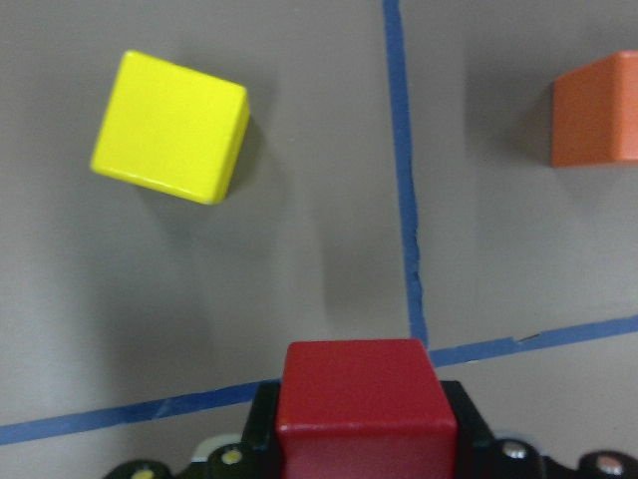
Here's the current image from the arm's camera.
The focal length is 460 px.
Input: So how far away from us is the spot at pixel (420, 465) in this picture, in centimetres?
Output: 10.5 cm
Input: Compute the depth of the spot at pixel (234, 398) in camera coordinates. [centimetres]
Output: 24.4 cm
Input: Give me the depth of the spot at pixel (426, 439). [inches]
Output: 4.4 in
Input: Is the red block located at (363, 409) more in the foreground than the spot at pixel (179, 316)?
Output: yes
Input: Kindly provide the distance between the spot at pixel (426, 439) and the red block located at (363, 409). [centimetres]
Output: 1.7 cm
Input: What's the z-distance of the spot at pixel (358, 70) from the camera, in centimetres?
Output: 23.8 cm
